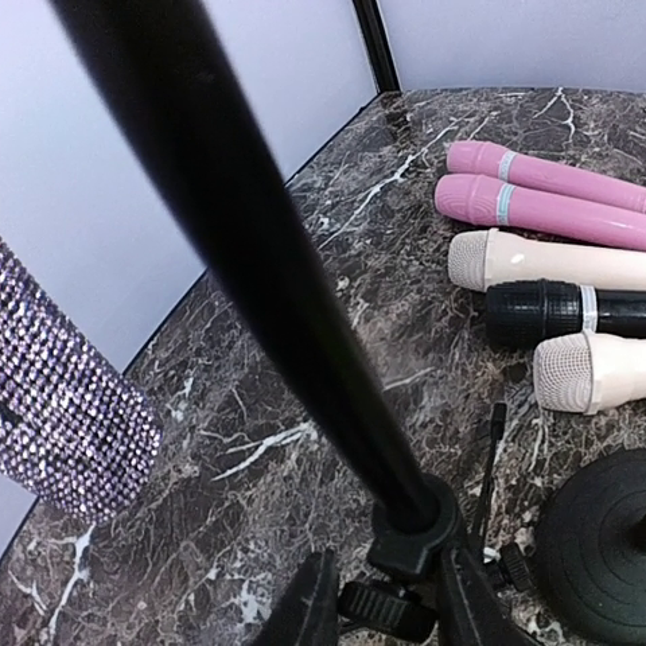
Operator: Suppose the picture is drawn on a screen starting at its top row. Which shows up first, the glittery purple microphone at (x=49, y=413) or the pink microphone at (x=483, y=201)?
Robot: the pink microphone
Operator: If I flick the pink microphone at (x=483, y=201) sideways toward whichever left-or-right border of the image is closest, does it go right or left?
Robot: right
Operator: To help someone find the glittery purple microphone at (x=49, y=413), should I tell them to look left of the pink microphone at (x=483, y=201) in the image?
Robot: yes
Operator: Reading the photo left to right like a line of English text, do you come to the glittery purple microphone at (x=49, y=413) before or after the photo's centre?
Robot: before
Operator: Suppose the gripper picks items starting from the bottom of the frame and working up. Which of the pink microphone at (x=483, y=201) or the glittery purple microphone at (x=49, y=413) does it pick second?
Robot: the pink microphone
